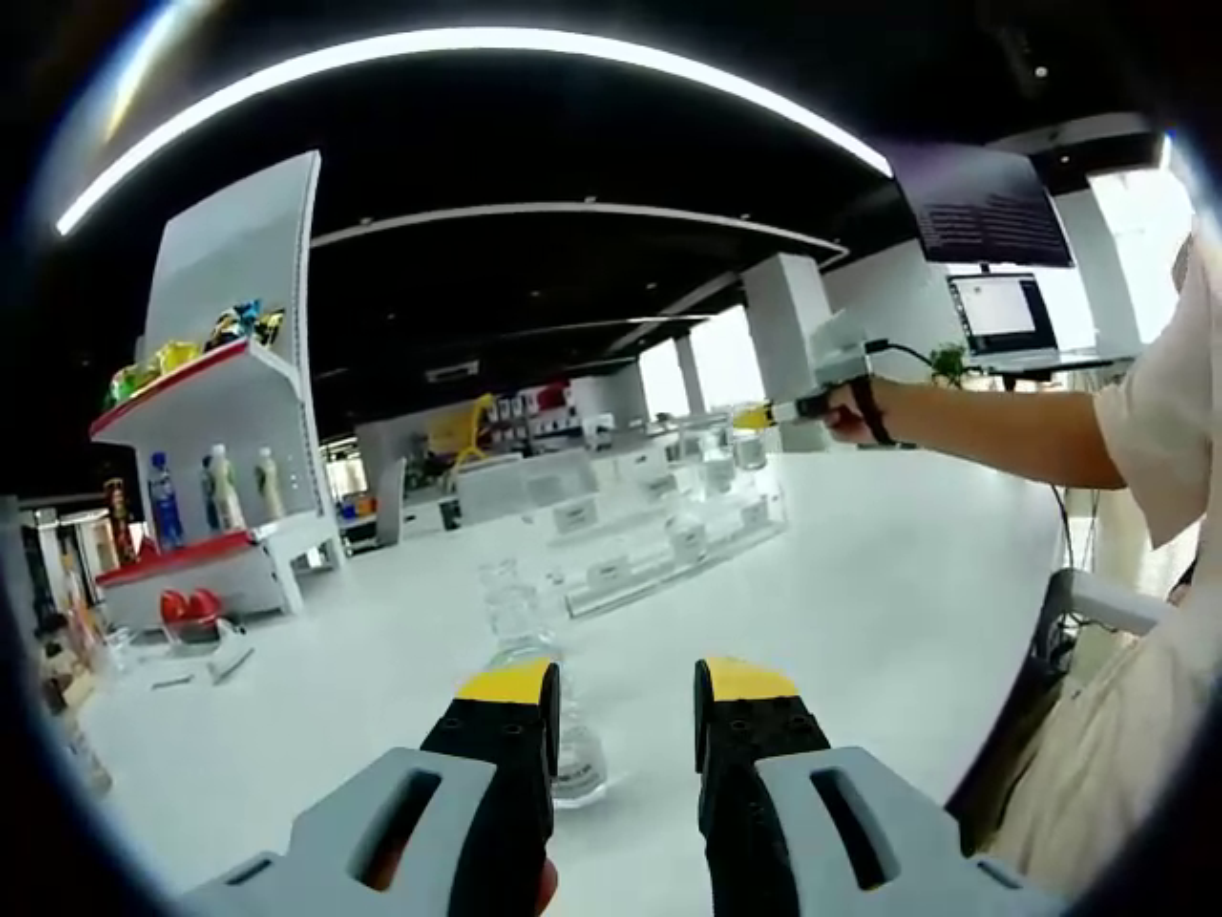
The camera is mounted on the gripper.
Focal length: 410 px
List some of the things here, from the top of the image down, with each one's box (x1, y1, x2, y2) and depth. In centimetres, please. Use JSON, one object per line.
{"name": "red object", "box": [537, 380, 569, 411], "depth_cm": 542.1}
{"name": "clear glass bottle", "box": [479, 560, 607, 808], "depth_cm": 26.0}

